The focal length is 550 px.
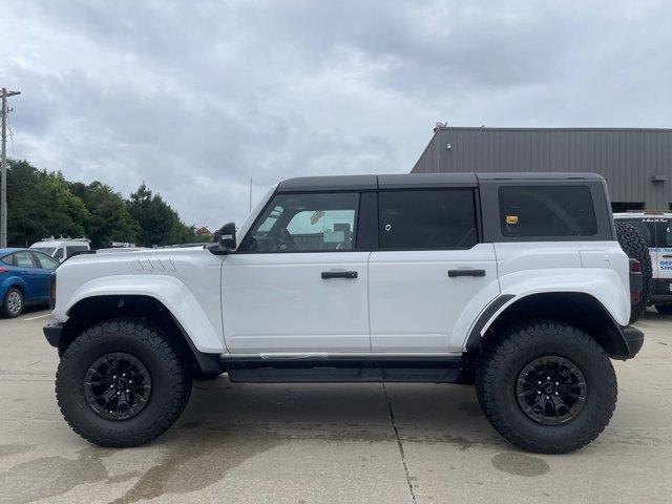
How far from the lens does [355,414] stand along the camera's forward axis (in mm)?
5043

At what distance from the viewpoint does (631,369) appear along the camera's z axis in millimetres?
6797

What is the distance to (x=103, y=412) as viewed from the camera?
13.7 ft

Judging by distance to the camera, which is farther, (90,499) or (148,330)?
(148,330)

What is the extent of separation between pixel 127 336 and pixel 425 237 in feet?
7.79

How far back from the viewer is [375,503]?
3314 millimetres

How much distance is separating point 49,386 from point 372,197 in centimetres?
424

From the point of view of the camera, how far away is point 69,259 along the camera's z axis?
4387 mm

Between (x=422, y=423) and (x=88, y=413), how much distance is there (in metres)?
2.71

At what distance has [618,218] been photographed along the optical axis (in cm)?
988

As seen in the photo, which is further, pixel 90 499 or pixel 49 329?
pixel 49 329

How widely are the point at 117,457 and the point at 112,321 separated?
3.29ft

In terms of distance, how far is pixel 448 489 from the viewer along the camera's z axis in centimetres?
350

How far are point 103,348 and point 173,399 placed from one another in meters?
0.66

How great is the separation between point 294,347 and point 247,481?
3.25 ft

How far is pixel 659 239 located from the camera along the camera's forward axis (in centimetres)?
1005

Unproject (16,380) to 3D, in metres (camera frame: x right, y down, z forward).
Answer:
(-3.62, 1.46, 6.25)

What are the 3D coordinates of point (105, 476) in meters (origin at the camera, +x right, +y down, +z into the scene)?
(-1.56, 1.52, 3.74)

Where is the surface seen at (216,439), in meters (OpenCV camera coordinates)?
(-0.96, 1.51, 4.44)

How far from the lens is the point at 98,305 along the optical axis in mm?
4352

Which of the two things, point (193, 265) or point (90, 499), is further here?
point (193, 265)
